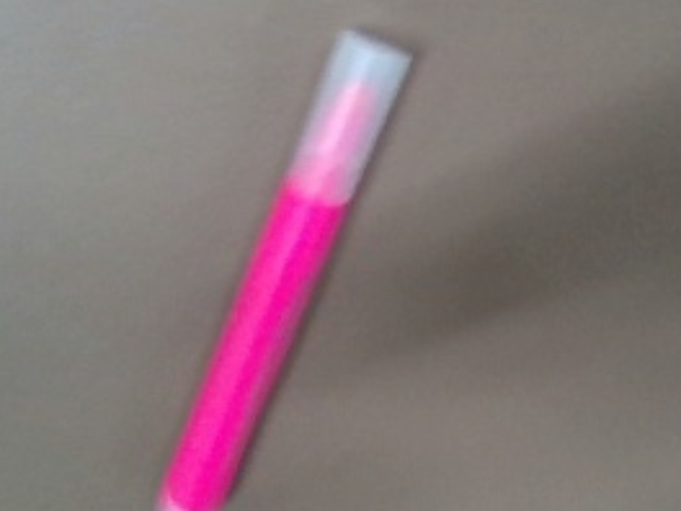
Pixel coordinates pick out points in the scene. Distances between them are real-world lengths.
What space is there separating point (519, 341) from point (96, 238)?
108 mm

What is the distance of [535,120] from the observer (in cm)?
22.9

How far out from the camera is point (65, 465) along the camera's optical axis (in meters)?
0.272

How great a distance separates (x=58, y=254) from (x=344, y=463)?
91 millimetres

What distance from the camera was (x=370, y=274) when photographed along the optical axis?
0.246 metres

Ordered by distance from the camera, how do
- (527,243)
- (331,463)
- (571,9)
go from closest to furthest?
(571,9), (527,243), (331,463)

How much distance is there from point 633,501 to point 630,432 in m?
0.021

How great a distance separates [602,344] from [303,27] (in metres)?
0.107

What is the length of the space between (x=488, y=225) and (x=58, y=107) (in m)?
0.106

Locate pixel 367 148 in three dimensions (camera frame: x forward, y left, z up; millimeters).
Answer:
(233, -7, 25)

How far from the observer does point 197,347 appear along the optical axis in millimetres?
257

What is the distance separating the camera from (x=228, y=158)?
0.781ft

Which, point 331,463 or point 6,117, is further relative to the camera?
point 331,463

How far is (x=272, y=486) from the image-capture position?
270 mm

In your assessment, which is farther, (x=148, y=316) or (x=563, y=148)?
(x=148, y=316)

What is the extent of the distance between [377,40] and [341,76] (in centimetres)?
1.2

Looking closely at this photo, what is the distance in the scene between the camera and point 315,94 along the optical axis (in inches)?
9.08

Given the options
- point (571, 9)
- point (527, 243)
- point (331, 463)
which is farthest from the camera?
point (331, 463)

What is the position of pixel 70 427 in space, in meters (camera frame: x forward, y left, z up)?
(0.268, 0.071, -0.045)

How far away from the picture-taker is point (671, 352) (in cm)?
24.8

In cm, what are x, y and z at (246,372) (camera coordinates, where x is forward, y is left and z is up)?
(24.9, 2.3, -2.9)

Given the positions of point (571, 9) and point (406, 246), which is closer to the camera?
point (571, 9)

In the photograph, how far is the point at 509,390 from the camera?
0.255 meters
